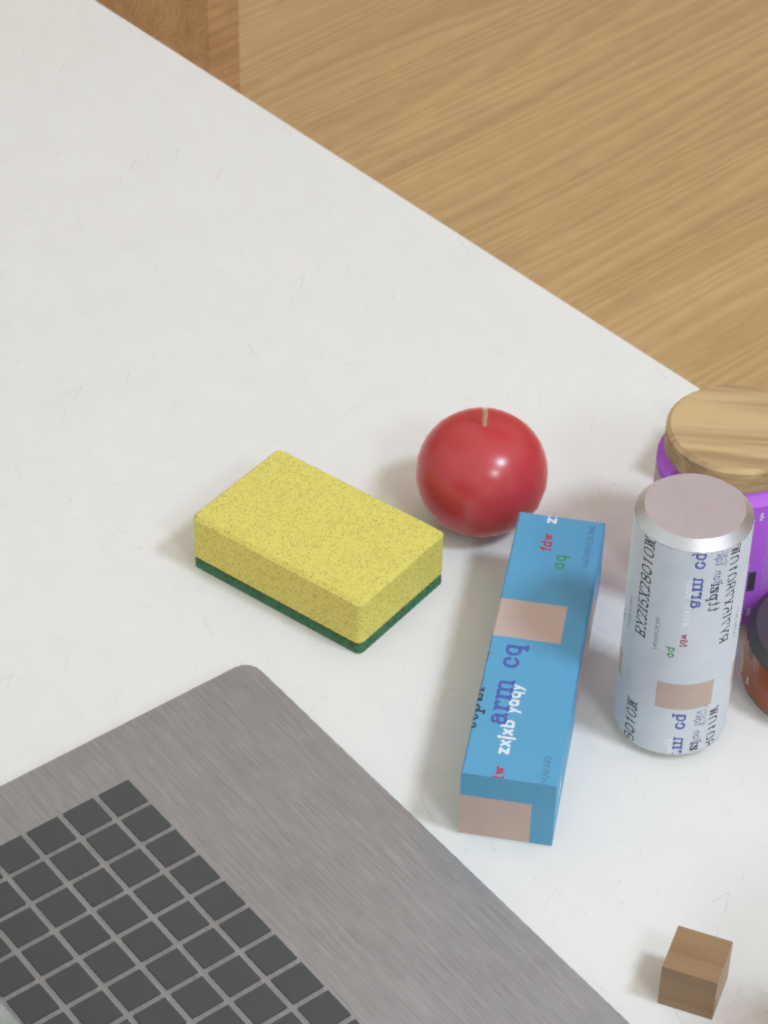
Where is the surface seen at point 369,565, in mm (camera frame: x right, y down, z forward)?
(-7, 26, 1289)

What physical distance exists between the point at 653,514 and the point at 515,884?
0.176 meters

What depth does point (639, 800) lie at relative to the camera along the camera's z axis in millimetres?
1221

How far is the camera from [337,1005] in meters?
1.111

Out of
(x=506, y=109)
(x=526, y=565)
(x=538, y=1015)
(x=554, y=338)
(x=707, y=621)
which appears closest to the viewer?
(x=538, y=1015)

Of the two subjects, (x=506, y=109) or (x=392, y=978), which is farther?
(x=506, y=109)

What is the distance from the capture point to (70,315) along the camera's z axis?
1.497m

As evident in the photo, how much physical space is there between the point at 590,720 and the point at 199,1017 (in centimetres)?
25.8

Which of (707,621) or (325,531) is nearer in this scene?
(707,621)

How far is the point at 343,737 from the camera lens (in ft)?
4.095

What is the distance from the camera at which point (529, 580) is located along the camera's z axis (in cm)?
127.4

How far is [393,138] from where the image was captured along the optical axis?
306.9 cm

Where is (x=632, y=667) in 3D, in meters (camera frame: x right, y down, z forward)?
(0.114, 0.071, 1.217)

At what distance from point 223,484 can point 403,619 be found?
13.8 cm

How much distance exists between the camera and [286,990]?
1116mm

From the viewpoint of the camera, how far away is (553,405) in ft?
4.732

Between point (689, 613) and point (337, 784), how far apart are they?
0.584 ft
